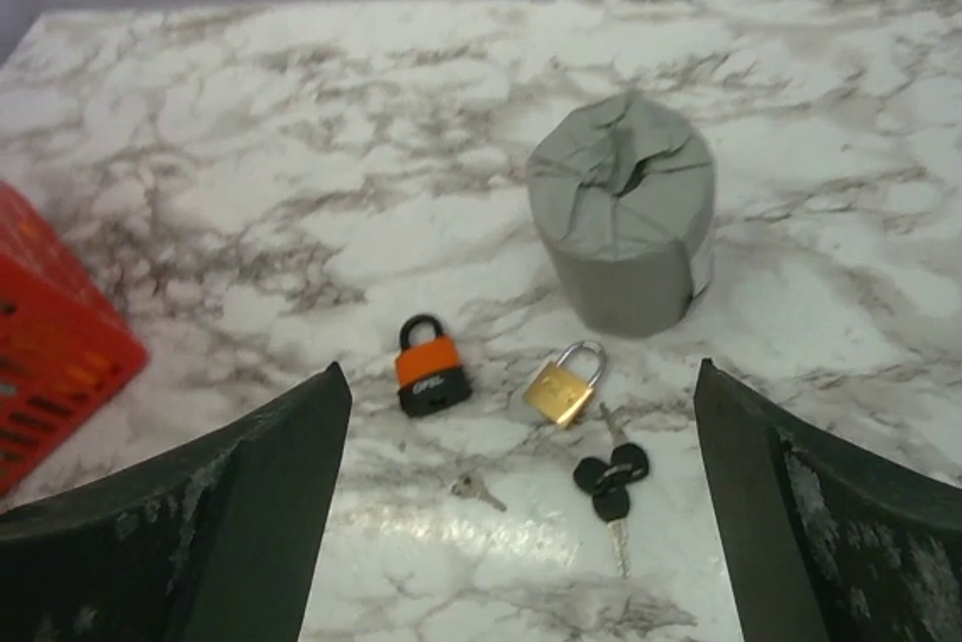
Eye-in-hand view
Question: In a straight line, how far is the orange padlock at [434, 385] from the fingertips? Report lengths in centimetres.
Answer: 28.7

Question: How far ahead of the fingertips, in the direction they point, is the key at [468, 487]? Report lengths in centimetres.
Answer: 9.7

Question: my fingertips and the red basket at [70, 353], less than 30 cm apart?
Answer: No.

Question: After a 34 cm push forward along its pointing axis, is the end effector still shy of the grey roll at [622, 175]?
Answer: No.

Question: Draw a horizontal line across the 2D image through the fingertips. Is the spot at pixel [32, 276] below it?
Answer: No.

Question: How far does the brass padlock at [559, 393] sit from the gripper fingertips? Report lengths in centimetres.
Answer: 27.6

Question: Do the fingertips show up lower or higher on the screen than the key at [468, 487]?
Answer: Higher.

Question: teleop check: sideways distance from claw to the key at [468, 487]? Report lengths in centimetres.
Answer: 4.2 left

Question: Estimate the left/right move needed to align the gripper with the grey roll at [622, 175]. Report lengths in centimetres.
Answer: 4.9 right

